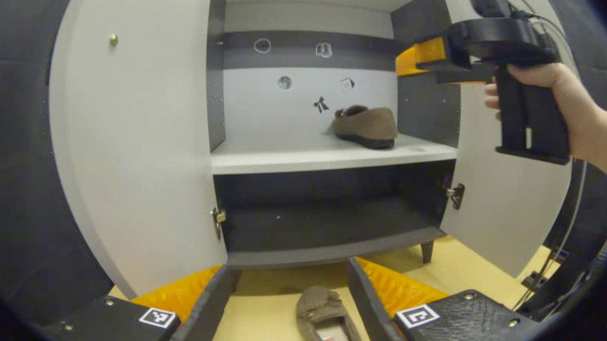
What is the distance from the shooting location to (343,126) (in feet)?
1.56

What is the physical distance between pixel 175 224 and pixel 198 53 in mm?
243

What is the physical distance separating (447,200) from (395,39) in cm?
49.3

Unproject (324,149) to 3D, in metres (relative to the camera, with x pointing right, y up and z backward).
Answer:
(0.038, 0.043, -0.423)

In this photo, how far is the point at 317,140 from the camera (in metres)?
0.52

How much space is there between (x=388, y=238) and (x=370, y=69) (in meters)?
0.47

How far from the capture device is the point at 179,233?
20.3 cm

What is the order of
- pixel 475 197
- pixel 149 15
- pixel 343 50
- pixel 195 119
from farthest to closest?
pixel 343 50, pixel 475 197, pixel 195 119, pixel 149 15

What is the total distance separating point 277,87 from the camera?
0.51m

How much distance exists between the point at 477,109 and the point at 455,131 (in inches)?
3.07

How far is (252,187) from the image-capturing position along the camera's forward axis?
22.47 inches

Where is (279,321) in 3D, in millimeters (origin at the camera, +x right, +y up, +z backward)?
(-35, -316, -342)

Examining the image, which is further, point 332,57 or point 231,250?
point 332,57

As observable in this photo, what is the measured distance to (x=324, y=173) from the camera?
1.952 ft

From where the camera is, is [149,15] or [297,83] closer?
[149,15]

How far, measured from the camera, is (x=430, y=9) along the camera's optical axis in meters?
0.35

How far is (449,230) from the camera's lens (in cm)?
42.2

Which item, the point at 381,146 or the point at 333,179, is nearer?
the point at 381,146

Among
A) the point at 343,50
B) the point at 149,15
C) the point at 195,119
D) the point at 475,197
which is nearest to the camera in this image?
the point at 149,15

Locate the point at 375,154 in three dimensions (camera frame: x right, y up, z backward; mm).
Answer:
(124, 30, -388)

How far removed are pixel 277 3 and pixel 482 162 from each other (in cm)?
61.4

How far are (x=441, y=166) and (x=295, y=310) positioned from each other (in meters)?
0.45

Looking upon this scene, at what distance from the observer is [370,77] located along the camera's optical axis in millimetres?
550
